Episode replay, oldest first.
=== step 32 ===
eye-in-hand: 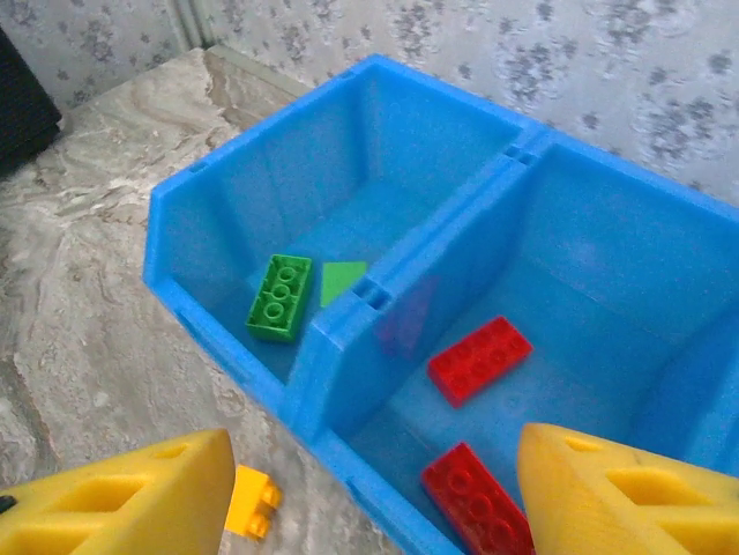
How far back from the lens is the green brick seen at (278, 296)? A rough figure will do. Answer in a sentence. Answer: The range from the camera to the green brick seen at (278, 296) is 34 centimetres.
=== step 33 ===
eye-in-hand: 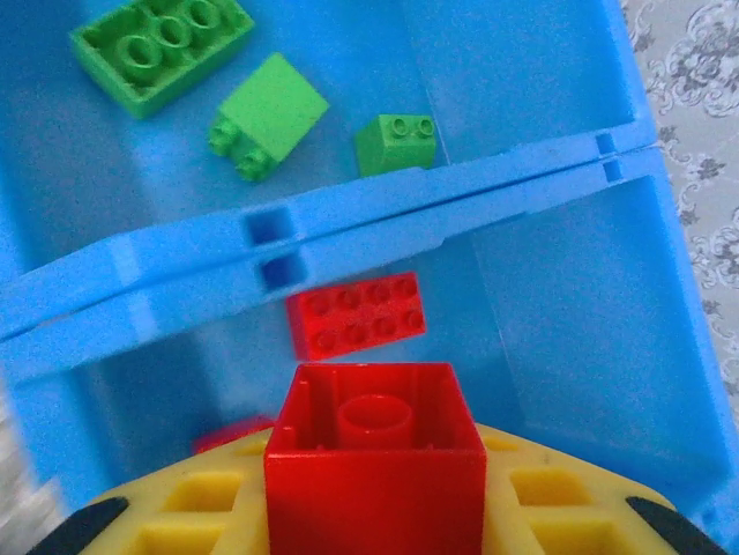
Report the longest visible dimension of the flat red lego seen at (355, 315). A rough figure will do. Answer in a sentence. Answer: Lengthwise, the flat red lego seen at (355, 315) comes in at around 7 centimetres.
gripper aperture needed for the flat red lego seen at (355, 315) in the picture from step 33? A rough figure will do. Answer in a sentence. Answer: Width-wise, the flat red lego seen at (355, 315) in the picture from step 33 comes in at 3 centimetres.
